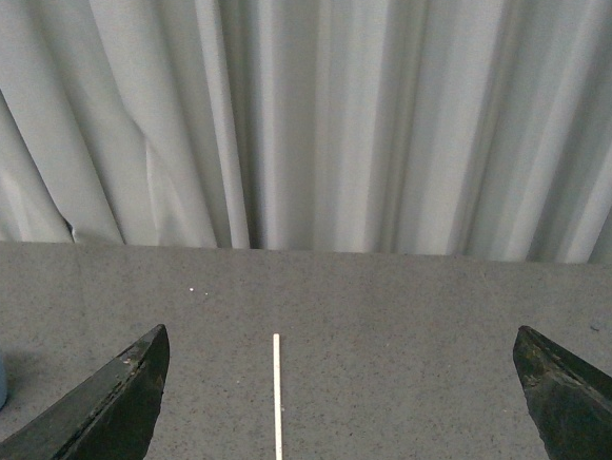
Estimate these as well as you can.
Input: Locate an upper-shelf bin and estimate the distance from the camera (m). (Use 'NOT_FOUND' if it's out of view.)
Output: NOT_FOUND
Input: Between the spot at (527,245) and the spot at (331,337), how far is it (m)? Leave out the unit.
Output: 0.376
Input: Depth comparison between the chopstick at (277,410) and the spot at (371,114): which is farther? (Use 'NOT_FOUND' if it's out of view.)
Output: spot at (371,114)
